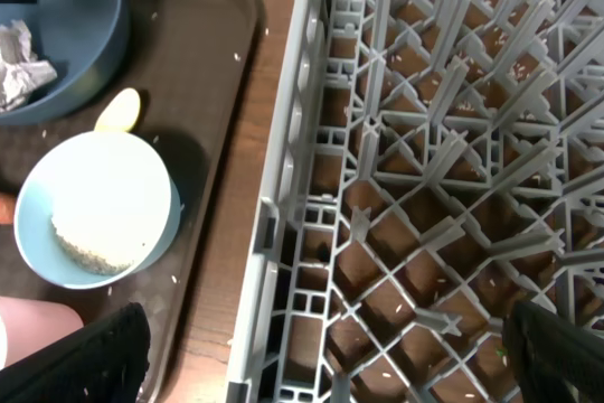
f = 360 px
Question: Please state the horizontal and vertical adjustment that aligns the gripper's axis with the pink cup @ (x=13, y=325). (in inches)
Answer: To center the pink cup @ (x=13, y=325) on the tool axis, the gripper moves 7.4 inches left and 3.6 inches down.

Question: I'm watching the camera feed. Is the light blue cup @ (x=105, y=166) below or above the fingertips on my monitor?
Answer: In the image, the light blue cup @ (x=105, y=166) is above the fingertips.

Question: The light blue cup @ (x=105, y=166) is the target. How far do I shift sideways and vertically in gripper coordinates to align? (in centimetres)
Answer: It's 17.7 centimetres left and 2.7 centimetres down in the gripper's frame.

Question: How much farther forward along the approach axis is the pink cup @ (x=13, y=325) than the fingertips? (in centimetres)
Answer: It's 9.6 centimetres.

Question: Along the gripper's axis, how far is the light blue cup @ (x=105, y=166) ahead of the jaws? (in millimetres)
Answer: 208 millimetres from the fingertips.

